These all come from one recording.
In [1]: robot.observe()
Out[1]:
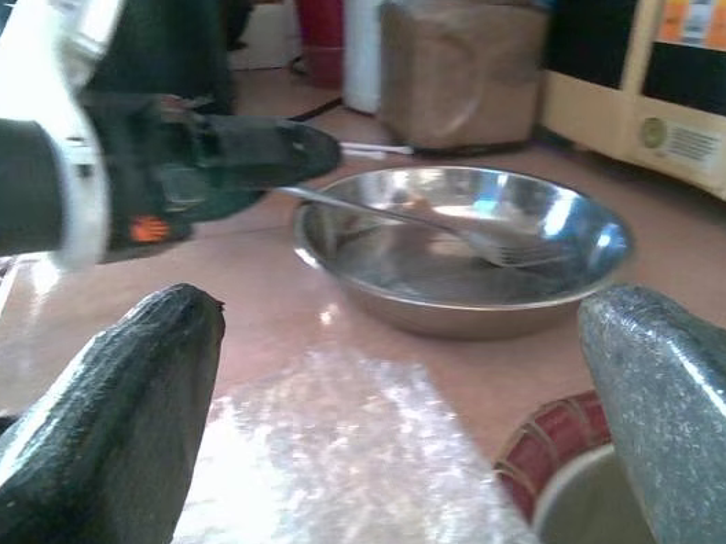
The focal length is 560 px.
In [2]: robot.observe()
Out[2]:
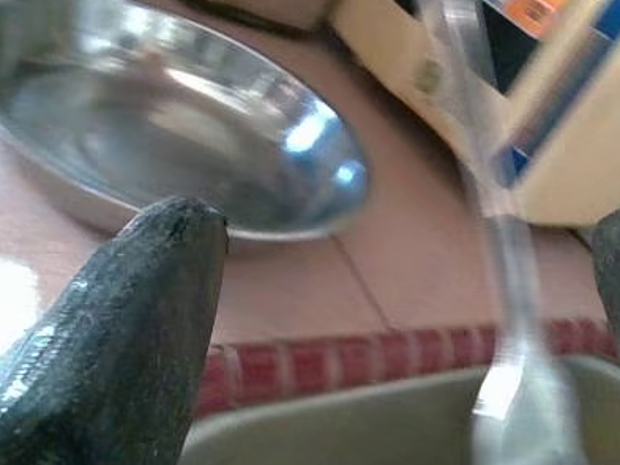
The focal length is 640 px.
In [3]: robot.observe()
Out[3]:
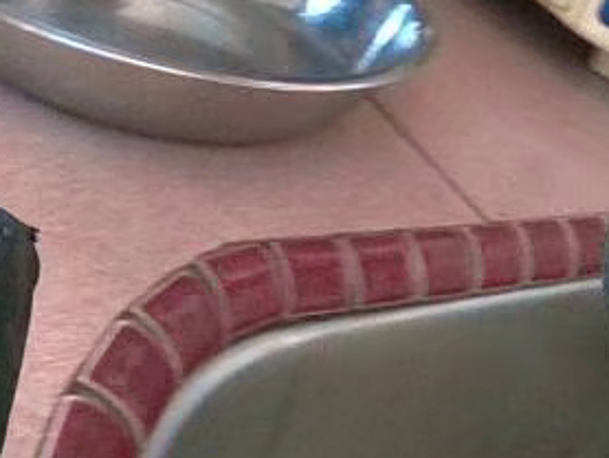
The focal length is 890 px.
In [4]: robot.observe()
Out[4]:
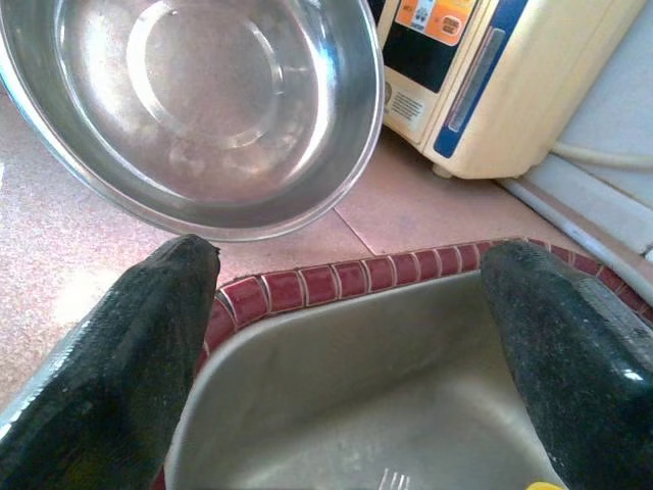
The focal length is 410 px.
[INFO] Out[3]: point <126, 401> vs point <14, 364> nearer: Point <14, 364>
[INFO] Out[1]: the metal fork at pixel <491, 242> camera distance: 31.6 cm
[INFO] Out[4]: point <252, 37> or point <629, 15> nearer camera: Point <252, 37>
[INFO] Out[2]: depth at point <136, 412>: 7.0 cm
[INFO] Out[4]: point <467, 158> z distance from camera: 30.5 cm
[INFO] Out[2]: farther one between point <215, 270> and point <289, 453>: Point <289, 453>
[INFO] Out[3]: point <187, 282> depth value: 19.4 cm
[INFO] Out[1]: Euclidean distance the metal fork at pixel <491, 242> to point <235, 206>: 14.7 cm
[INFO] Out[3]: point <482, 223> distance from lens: 25.3 cm
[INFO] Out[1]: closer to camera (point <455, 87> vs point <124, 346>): Point <124, 346>
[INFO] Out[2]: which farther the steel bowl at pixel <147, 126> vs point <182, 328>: The steel bowl at pixel <147, 126>
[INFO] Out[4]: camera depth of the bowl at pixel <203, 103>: 19.9 cm
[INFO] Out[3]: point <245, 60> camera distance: 28.6 cm
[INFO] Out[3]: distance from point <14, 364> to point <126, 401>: 7.9 cm
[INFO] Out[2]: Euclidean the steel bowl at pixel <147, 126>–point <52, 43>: 5.2 cm
